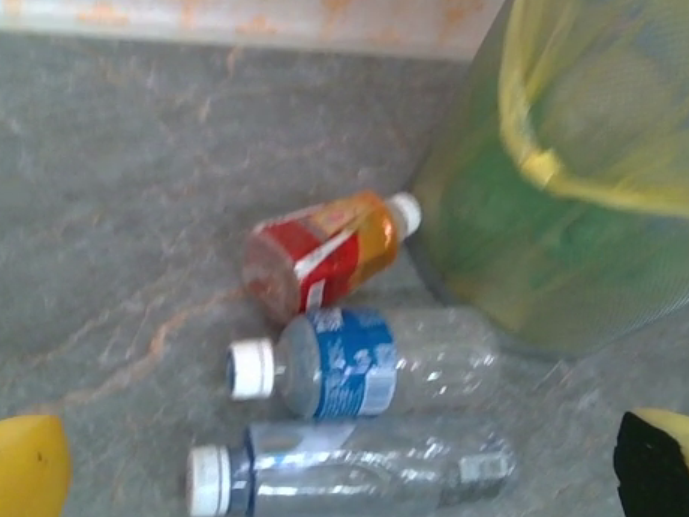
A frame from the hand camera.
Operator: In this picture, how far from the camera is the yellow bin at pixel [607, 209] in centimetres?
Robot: about 30.3 cm
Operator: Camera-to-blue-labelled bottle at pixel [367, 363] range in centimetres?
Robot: about 32.8 cm
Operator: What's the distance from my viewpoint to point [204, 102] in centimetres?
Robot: about 47.3 cm
